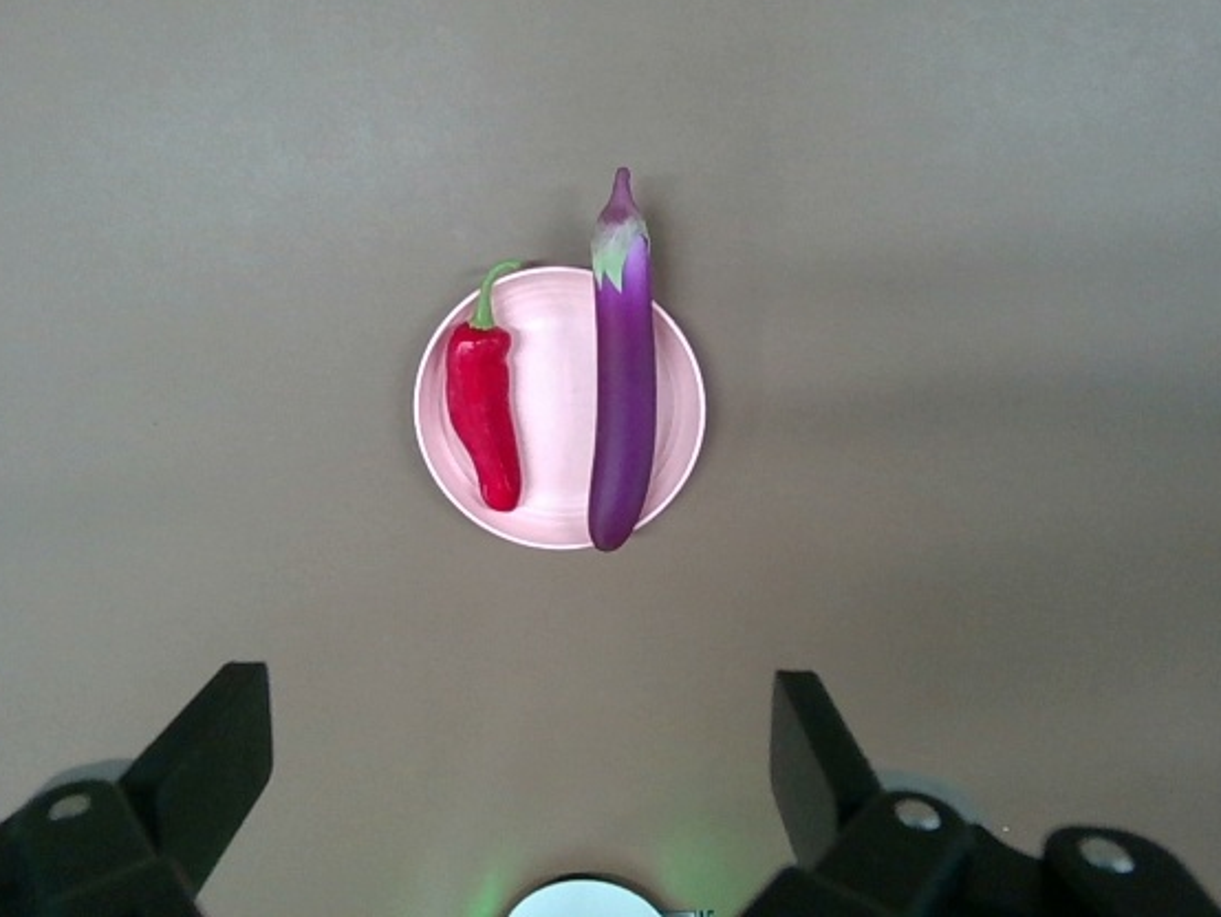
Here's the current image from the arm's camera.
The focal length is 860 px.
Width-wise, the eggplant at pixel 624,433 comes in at 1.3in.
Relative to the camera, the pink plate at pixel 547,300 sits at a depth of 23.0in.
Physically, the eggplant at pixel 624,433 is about 9.7in in length.
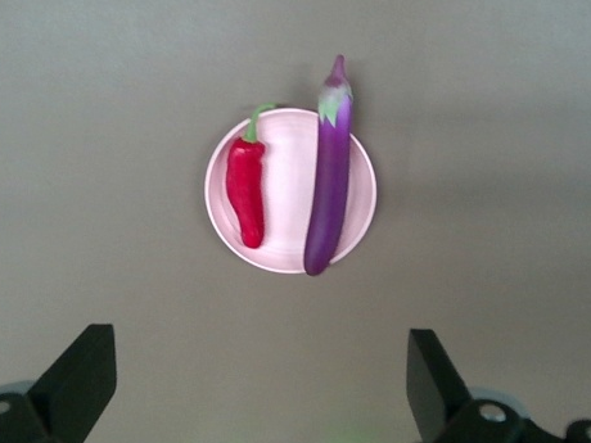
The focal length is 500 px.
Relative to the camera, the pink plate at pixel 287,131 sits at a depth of 23.1in.
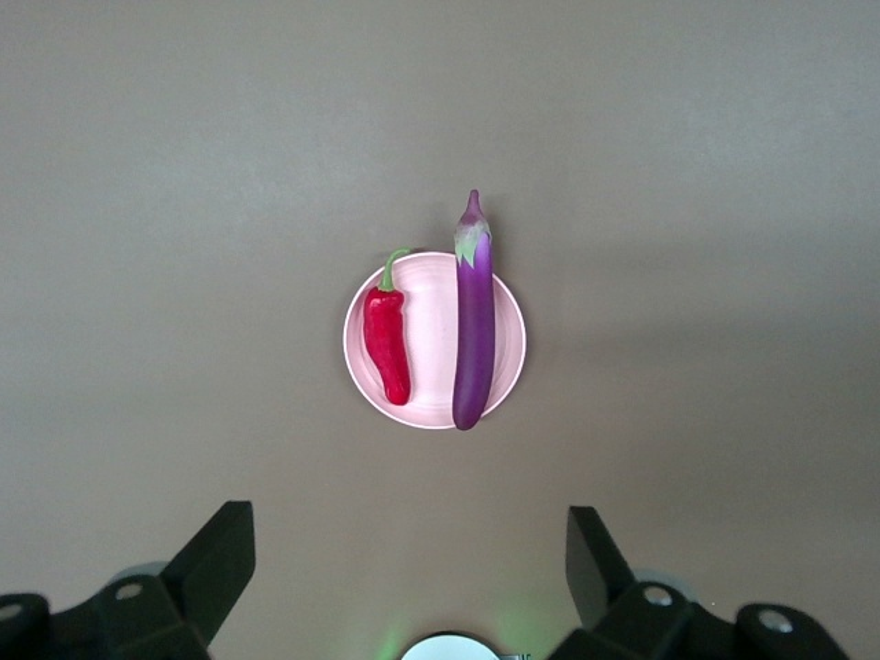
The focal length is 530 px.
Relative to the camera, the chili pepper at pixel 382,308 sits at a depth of 21.8in.
